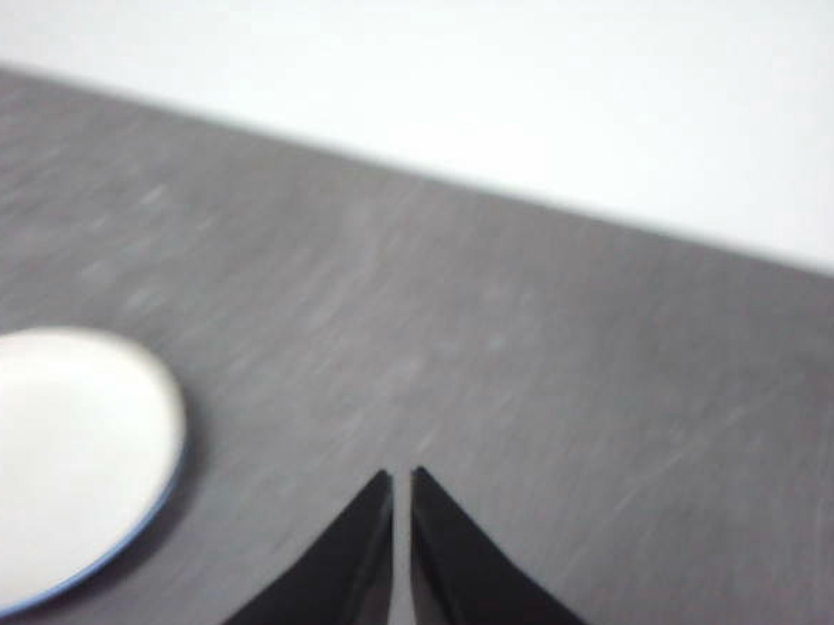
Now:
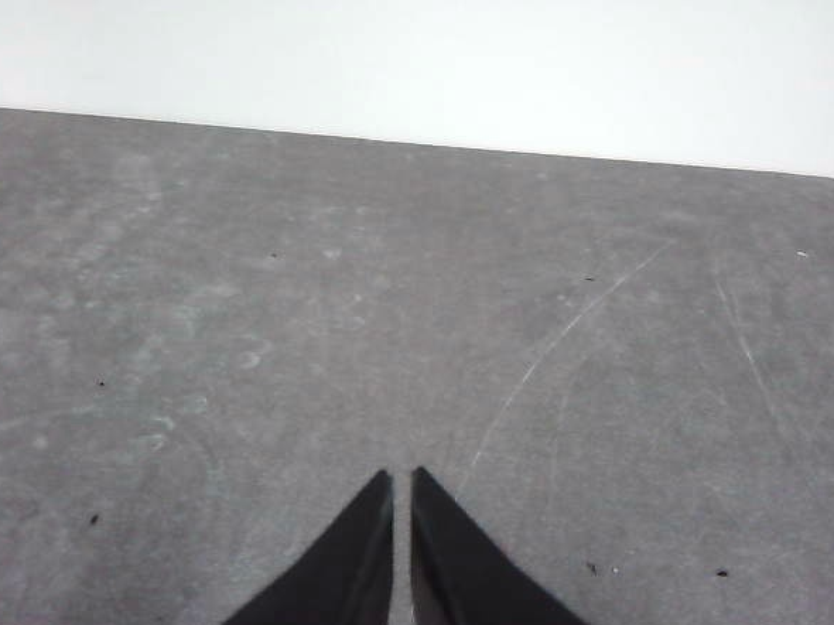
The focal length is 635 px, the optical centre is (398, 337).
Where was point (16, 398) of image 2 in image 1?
[275, 441]
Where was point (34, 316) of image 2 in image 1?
[287, 369]
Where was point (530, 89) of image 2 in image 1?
[716, 191]
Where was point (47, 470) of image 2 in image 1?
[292, 504]
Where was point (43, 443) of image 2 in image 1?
[290, 483]
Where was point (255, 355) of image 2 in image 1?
[426, 437]
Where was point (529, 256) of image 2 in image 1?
[663, 376]
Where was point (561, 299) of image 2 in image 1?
[677, 429]
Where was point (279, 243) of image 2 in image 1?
[458, 325]
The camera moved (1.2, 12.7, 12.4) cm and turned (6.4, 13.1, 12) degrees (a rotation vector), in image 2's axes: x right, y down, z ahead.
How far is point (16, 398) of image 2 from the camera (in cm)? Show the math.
Match in image 1: (275, 441)
Lens distortion: small
With the camera's turn undone = (275, 441) rotated by (-6.4, -13.1, -12) degrees = (145, 568)
Shift in y = 568 - 398 = 170 px
Pixels from centre = 568 - 337 = 231 px
Depth = (focal length × move down - pixels from centre × move ahead) / shift = (635 × 12.7 - 231 × 12.4) / 170 = (8064.5 - 2864.4) / 170 = 5200.1 / 170 = 30.6 cm
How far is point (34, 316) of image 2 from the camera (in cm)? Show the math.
Match in image 1: (287, 369)
Lens distortion: small
With the camera's turn undone = (287, 369) rotated by (-6.4, -13.1, -12) degrees = (144, 486)
Shift in y = 486 - 316 = 170 px
Pixels from centre = 486 - 337 = 149 px
Depth = (focal length × move down - pixels from centre × move ahead) / shift = (635 × 12.7 - 149 × 12.4) / 170 = (8064.5 - 1847.6) / 170 = 6216.9 / 170 = 36.6 cm
